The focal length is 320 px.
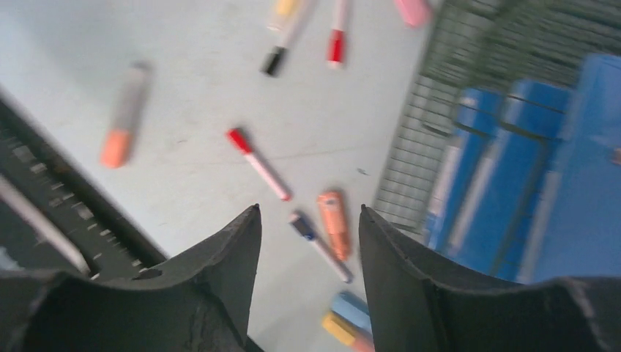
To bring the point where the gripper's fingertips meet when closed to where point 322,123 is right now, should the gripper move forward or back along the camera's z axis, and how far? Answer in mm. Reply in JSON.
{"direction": "forward", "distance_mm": 219}

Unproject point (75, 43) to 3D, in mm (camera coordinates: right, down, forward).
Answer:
(-277, -154, 363)

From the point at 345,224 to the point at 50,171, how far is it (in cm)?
36.9

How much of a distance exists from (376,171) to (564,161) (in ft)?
0.728

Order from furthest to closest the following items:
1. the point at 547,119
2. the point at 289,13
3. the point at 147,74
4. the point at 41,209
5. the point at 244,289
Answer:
the point at 41,209 > the point at 147,74 > the point at 289,13 > the point at 547,119 > the point at 244,289

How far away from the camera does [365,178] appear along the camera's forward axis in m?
0.376

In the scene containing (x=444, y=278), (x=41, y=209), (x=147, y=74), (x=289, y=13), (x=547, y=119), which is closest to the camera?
(x=444, y=278)

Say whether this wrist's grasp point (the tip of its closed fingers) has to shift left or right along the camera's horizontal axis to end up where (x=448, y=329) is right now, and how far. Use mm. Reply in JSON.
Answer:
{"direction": "right", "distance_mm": 26}

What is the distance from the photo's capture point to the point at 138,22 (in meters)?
0.358

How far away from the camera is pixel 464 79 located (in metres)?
0.355

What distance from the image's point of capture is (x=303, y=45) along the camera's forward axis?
0.357 m

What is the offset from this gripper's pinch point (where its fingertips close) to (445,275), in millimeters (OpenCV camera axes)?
(32, 6, -78)

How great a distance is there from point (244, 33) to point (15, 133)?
0.306 meters

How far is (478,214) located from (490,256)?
2.5 centimetres

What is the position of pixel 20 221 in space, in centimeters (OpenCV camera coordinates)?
(-36.6, 5.6, 39.0)

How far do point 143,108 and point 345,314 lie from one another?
1.140 ft

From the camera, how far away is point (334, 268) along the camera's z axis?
1.266ft

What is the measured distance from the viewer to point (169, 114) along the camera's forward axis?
0.372m

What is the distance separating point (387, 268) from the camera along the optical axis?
0.097 meters

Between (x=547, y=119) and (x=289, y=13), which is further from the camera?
(x=289, y=13)

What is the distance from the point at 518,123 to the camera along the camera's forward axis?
184mm

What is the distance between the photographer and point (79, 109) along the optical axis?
0.374m

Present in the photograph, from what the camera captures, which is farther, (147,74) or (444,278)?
(147,74)

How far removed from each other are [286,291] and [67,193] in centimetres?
29.9

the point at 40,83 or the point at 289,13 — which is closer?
the point at 289,13

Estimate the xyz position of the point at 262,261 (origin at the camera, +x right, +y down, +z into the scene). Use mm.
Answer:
(-63, 106, 394)

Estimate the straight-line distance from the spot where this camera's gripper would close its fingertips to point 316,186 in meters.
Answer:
0.230
